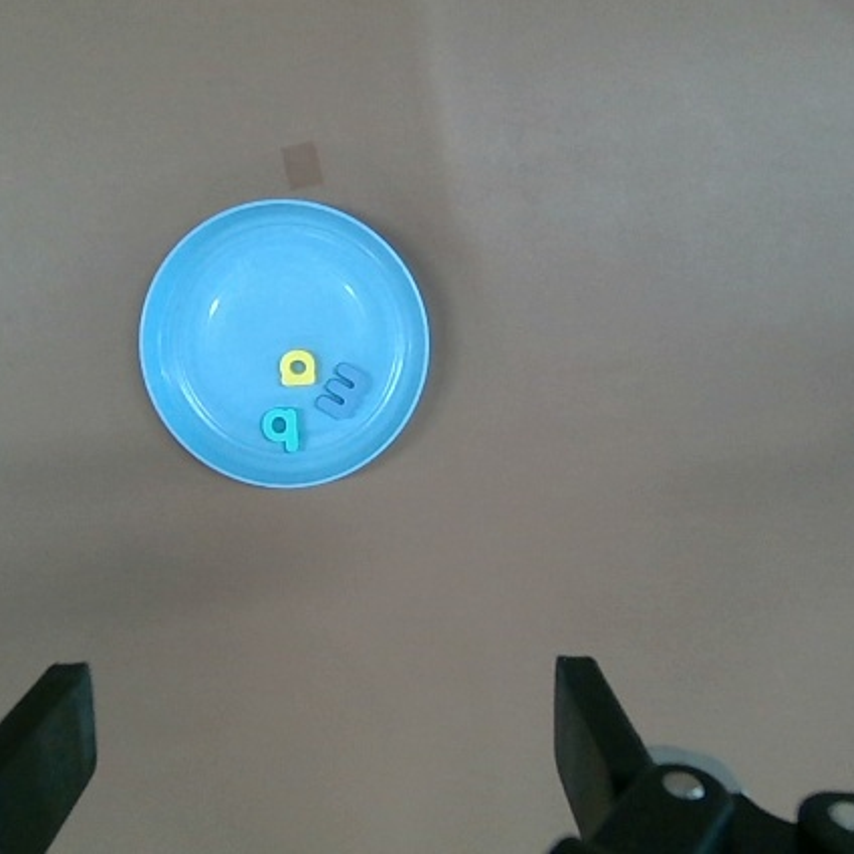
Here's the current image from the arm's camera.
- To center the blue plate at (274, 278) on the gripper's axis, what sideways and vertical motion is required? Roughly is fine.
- Left by 6 centimetres and up by 10 centimetres.
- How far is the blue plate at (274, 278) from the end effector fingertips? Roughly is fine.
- ~41 centimetres.
